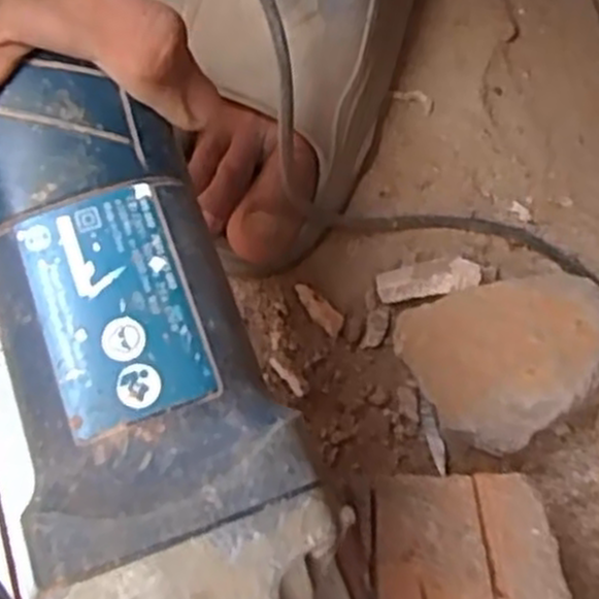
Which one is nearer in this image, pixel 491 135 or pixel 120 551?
pixel 120 551

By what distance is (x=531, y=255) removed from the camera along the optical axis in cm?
42.4

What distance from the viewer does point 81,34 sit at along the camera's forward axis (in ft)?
0.647

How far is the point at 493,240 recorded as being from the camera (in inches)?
16.69

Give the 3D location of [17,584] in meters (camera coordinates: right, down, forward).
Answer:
(-0.083, 0.082, 0.246)

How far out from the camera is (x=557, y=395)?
324 millimetres

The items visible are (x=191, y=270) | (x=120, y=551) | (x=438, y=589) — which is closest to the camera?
(x=120, y=551)

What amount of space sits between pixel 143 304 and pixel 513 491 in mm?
154

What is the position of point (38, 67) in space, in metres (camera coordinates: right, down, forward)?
(-0.069, -0.061, 0.207)

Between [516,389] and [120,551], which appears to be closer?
[120,551]

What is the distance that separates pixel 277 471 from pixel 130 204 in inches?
2.93

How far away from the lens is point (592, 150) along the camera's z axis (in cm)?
44.1

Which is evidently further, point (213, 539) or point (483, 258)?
point (483, 258)

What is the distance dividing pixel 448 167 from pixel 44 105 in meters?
0.264

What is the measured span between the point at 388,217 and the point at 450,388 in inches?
4.04

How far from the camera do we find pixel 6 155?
0.204 meters

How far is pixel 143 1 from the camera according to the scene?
0.199 meters

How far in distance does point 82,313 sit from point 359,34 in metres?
0.228

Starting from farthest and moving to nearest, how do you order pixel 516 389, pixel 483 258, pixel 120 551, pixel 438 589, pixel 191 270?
pixel 483 258
pixel 516 389
pixel 438 589
pixel 191 270
pixel 120 551

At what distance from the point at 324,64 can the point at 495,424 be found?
6.69 inches

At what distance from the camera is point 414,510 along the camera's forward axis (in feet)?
0.921

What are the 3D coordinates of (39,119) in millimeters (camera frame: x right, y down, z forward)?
(-68, -47, 205)

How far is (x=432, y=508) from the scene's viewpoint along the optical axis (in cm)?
28.2
